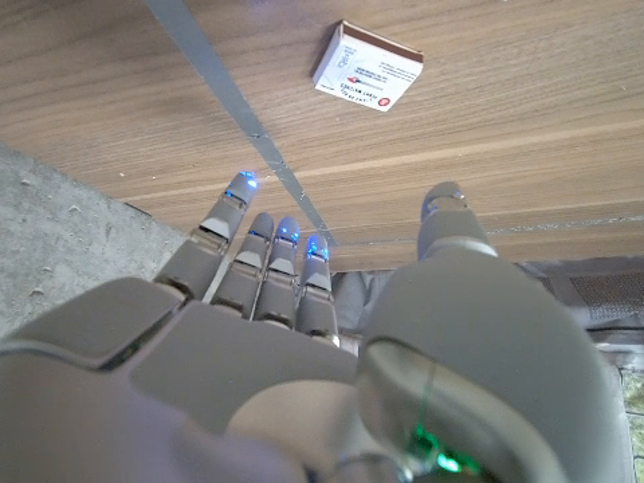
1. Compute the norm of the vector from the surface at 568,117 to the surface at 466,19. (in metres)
about 0.139 metres
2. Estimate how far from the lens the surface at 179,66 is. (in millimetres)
about 182 millimetres
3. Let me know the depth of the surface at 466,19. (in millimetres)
about 167 millimetres
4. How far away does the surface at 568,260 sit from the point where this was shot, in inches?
about 27.7 inches
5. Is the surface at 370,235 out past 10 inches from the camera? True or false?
true
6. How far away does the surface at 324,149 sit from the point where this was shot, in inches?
about 10.7 inches
